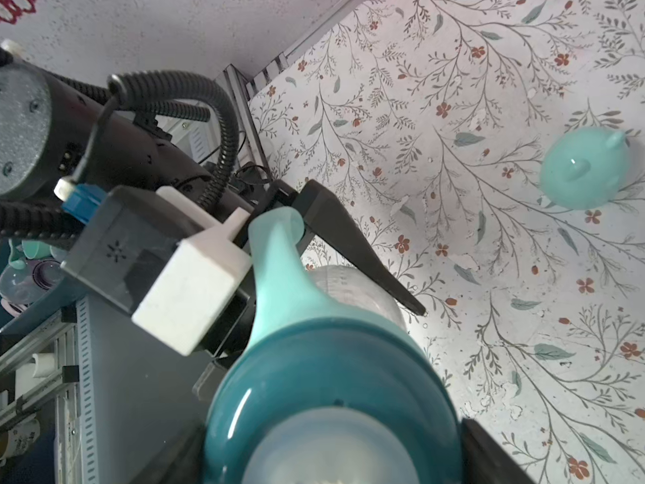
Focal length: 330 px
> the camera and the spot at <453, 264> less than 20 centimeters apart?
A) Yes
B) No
B
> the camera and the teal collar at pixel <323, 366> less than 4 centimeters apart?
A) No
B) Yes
A
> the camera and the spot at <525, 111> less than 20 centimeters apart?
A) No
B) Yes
A
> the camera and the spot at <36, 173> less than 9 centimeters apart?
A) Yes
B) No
B
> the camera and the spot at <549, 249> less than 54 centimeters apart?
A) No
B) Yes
B
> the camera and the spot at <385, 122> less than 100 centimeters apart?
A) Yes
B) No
A
